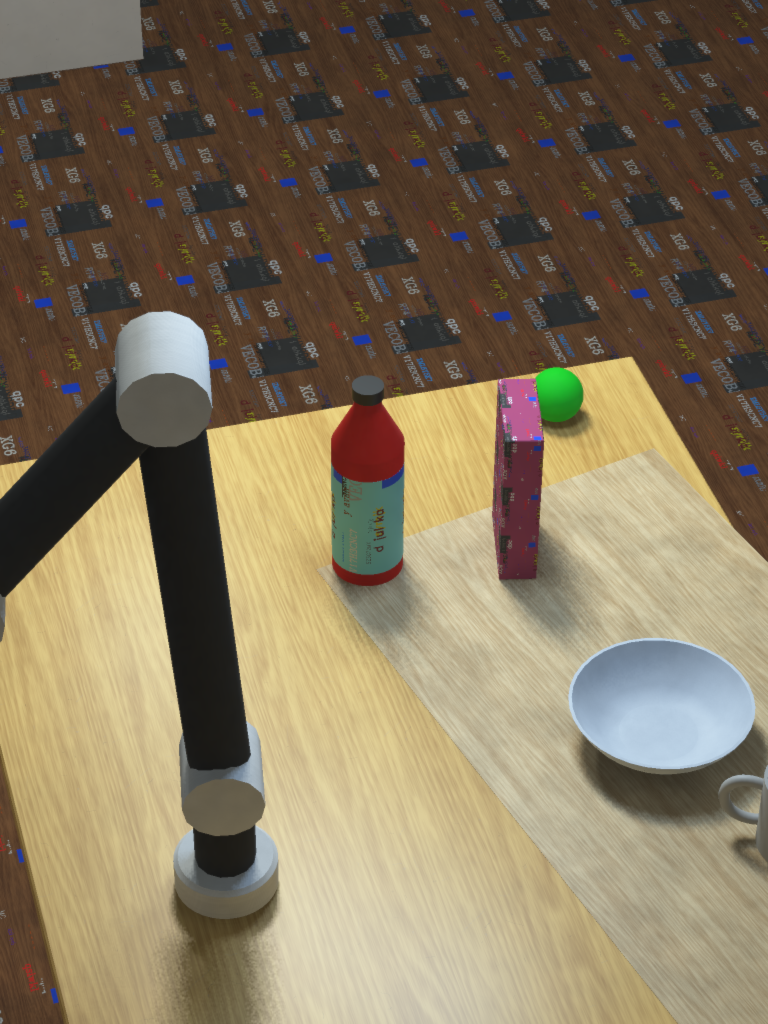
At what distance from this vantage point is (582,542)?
102.74 inches

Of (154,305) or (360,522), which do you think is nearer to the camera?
(360,522)

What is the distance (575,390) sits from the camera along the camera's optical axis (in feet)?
8.94

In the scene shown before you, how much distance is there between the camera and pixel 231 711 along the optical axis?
2.11m

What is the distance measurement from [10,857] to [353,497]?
979 mm

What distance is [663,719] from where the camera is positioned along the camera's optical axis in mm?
2416

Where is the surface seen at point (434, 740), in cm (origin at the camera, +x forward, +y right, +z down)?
(240.0, 4.6, 20.8)

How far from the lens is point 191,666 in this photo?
2.07 metres

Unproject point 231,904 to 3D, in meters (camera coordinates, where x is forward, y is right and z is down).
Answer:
(2.221, -0.129, 0.331)

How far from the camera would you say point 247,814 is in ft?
7.10

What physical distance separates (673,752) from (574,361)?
1702mm

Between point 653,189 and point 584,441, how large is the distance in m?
1.74

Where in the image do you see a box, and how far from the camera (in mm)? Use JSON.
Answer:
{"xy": [517, 478], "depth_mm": 2484}

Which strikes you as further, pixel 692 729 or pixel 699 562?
pixel 699 562

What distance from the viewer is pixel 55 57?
463.8cm

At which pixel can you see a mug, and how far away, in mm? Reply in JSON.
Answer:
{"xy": [745, 815], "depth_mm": 2300}

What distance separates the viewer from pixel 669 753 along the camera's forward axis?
93.83 inches

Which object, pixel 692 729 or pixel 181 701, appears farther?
pixel 692 729

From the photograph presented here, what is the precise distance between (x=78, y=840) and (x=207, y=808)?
200 millimetres
